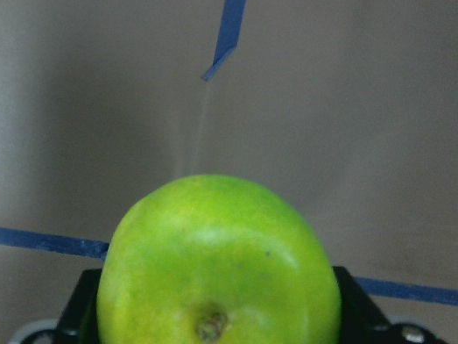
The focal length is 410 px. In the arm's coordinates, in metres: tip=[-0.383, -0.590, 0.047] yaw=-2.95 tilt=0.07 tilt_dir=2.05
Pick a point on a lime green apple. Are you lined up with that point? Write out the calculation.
Lime green apple: pixel (214, 261)
Going straight down, the gripper lands at: (201, 223)
Gap right in the image ~ -0.003 m
Gap up in the image ~ 0.029 m (as if seen from straight overhead; perspective puts the point's pixel below the landing spot)
Image right, in the arm's axes = (cos(yaw), sin(yaw)) = (cos(-2.95), sin(-2.95)) = (-0.982, -0.190)
Image up, in the arm's axes = (-sin(yaw), cos(yaw)) = (0.190, -0.982)
Move = gap right * image right + gap up * image up = -0.003 * (-0.982, -0.190) + 0.029 * (0.190, -0.982) = (0.008, -0.028) m
Goal = tip + move = (-0.383, -0.590) + (0.008, -0.028) = (-0.375, -0.618) m
Length of the move = sqrt(0.008**2 + (-0.028)**2) = 0.029 m
Lined up (within 0.02 m)? 0.029 >= 0.02, so no
